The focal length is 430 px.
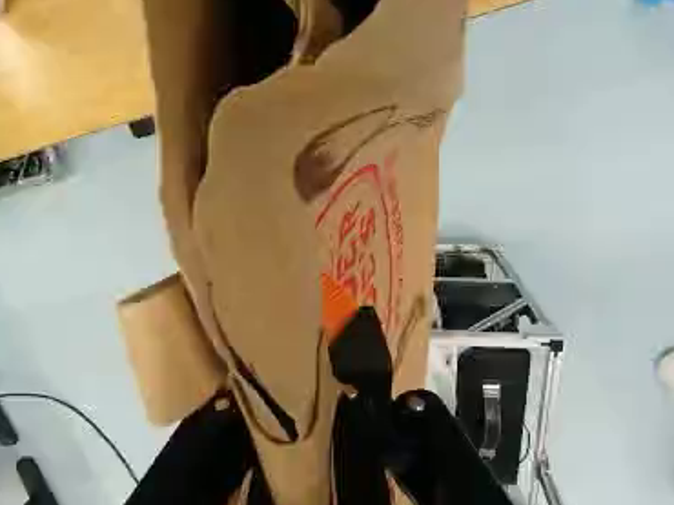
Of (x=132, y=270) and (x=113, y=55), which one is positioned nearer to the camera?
(x=113, y=55)

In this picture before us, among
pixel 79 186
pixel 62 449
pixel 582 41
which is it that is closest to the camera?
pixel 582 41

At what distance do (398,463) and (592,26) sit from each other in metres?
1.290

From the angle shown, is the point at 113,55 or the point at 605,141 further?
the point at 605,141

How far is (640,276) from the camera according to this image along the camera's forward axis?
127.6 cm

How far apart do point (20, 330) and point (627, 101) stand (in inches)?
81.66

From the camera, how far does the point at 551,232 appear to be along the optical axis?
125.6 cm

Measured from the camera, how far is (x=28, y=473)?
5.880ft

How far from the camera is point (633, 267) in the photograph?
49.96 inches

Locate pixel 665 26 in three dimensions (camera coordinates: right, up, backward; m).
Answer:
(0.809, 0.558, -1.053)

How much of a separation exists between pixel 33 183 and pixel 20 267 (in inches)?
15.78

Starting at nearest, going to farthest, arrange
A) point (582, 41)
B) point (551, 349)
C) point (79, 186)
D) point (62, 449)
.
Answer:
point (551, 349)
point (582, 41)
point (79, 186)
point (62, 449)

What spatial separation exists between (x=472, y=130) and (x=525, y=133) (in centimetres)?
13.9

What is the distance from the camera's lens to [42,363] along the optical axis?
1.601 metres

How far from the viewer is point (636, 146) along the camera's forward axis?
1.157 meters

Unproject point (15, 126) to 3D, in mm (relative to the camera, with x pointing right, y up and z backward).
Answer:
(-459, 179, -583)

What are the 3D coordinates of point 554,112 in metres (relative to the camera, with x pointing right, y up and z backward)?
(0.573, 0.374, -1.146)

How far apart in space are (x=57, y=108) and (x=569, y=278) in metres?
1.312

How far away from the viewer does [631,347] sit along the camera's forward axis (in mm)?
1354

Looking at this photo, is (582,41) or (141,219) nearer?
(582,41)

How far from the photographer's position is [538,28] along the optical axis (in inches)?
42.53

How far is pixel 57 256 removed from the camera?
1.430m

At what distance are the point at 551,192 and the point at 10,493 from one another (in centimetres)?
243.7
